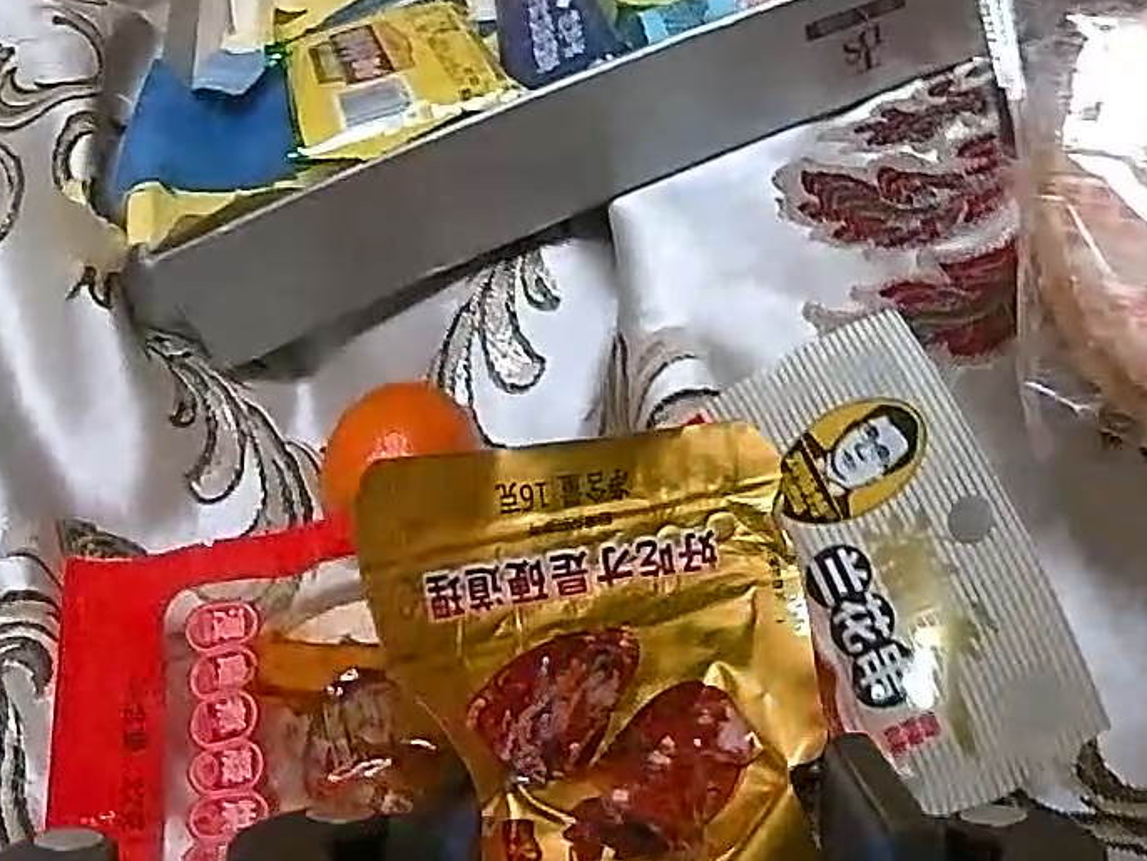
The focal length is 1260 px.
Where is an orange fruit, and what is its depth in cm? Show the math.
Location: (398, 418)
Opposite edges: (321, 469), (458, 404)
Size in the image = sqrt((458 - 321)^2 + (469 - 404)^2) = 152 px
True size: about 3.1 cm
Distance from the camera = focal length * true size / size in the image = 1260 * 3.1 / 152 = 25.7 cm
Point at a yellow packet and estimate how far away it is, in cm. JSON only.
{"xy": [388, 79], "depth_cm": 28.2}
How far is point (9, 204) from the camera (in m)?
0.301
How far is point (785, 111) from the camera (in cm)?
27.9
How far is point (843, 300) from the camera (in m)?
0.240
